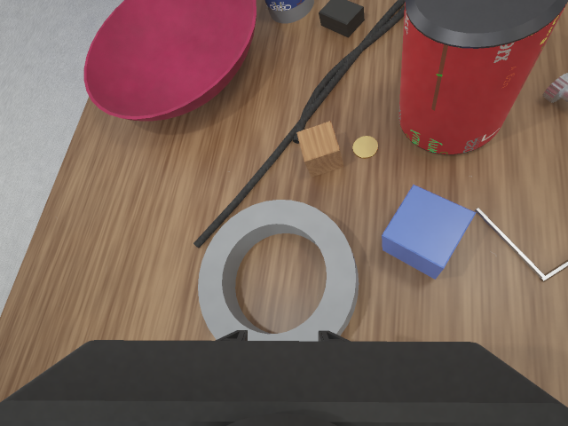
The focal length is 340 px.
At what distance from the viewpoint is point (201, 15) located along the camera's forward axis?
371 millimetres

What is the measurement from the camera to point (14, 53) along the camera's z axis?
2121mm

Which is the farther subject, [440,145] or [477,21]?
[440,145]

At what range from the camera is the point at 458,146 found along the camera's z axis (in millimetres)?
239

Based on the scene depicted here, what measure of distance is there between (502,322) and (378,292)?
7.5 centimetres

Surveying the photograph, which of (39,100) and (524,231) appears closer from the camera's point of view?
(524,231)

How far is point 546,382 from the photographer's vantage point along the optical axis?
193 millimetres

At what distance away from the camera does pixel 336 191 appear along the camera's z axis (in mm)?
269

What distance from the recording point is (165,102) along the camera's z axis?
0.351m

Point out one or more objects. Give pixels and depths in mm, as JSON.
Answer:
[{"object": "can", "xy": [468, 67], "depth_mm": 171}, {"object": "hex key", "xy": [520, 253], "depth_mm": 216}, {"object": "block", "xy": [426, 231], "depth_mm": 202}, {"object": "coin", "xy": [365, 146], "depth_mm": 273}]

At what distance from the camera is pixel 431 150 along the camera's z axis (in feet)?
0.826

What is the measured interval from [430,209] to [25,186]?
1998 mm

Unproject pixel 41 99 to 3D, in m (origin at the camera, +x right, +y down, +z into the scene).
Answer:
(-1.346, -0.627, 1.875)

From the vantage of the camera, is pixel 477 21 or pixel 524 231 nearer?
pixel 477 21

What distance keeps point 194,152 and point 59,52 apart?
2248 mm

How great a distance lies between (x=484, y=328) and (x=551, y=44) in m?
0.224

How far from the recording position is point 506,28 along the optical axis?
0.505 feet

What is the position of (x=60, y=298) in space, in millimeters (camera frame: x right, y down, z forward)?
(-203, 78, 307)
